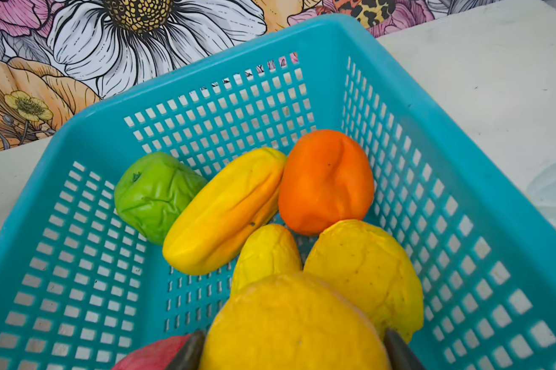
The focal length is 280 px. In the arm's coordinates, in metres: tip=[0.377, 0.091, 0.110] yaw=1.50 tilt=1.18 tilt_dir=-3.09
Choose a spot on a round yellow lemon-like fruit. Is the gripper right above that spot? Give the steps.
Round yellow lemon-like fruit: at (292, 354)
Going straight down, the gripper lands at: (291, 346)
Error right in the picture ≈ 0.008 m
Error up in the picture ≈ -0.007 m
Picture right, in the arm's axes = (cos(yaw), sin(yaw)) = (cos(1.50), sin(1.50)) = (0.071, 0.997)
Picture up, in the arm's axes = (-sin(yaw), cos(yaw)) = (-0.997, 0.071)
Move = error right × picture right + error up × picture up = 0.008 × (0.071, 0.997) + (-0.007) × (-0.997, 0.071) = (0.008, 0.007) m
Target = tip + move = (0.377, 0.091) + (0.008, 0.007) = (0.385, 0.098) m
Distance to move = √(0.008² + 0.007²) = 0.011 m
Lined up (within 0.02 m)? 0.011 < 0.02, so yes
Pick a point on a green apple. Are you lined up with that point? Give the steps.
Green apple: at (154, 194)
Going straight down, the gripper lands at: (291, 346)
Error right in the picture ≈ -0.123 m
Error up in the picture ≈ 0.116 m
Picture right, in the arm's axes = (cos(yaw), sin(yaw)) = (cos(1.50), sin(1.50)) = (0.071, 0.997)
Picture up, in the arm's axes = (-sin(yaw), cos(yaw)) = (-0.997, 0.071)
Move = error right × picture right + error up × picture up = -0.123 × (0.071, 0.997) + 0.116 × (-0.997, 0.071) = (-0.124, -0.114) m
Target = tip + move = (0.377, 0.091) + (-0.124, -0.114) = (0.253, -0.023) m
Distance to move = √((-0.124)² + (-0.114)²) = 0.168 m
Lined up (within 0.02 m)? 0.168 ≥ 0.02, so no
